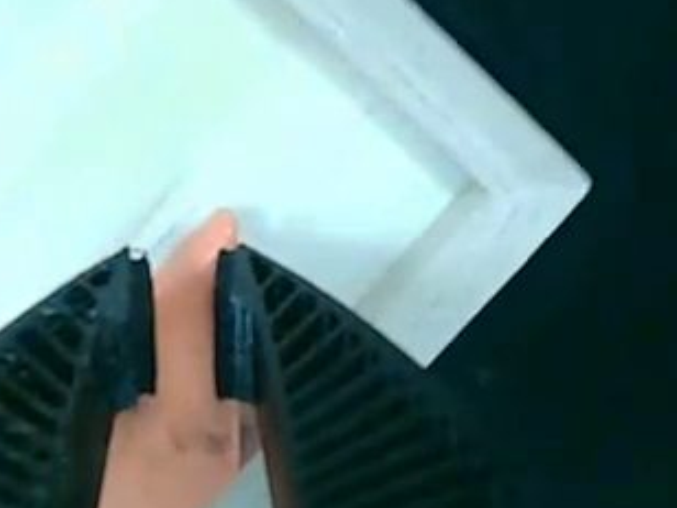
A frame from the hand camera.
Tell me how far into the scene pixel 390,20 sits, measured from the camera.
around 4.8 inches
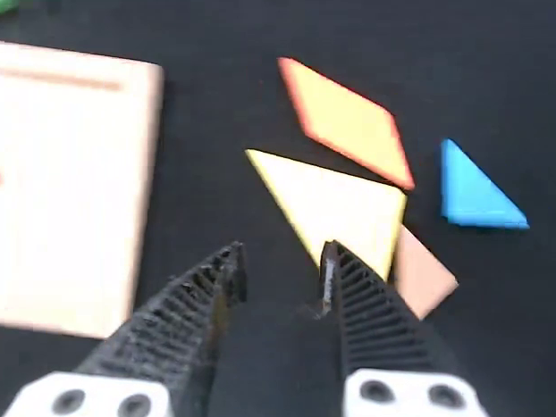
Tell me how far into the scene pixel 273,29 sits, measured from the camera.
around 7.4 inches
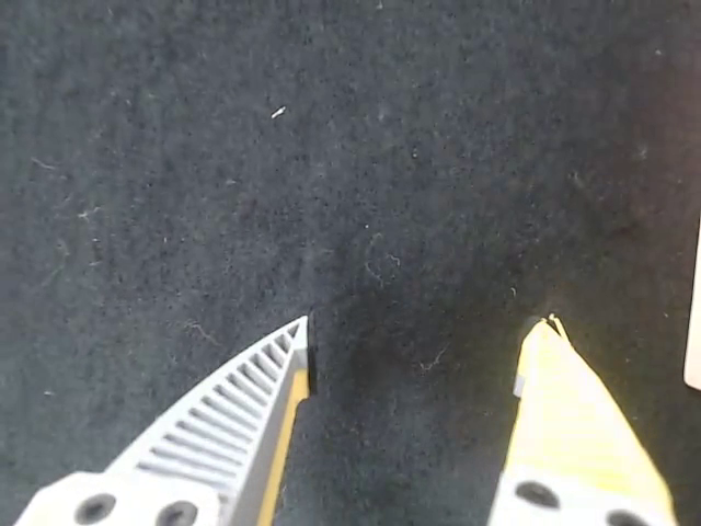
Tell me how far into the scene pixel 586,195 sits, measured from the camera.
around 5.4 inches
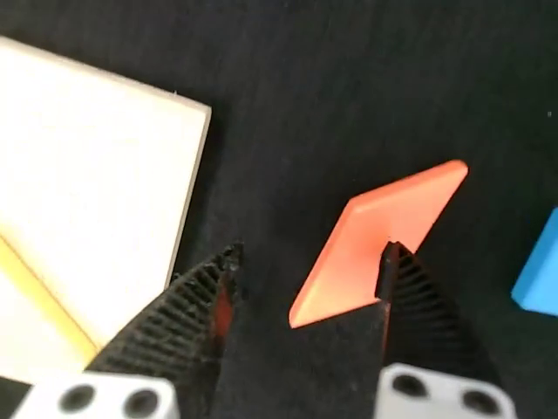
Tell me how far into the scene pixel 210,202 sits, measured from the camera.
around 5.1 inches
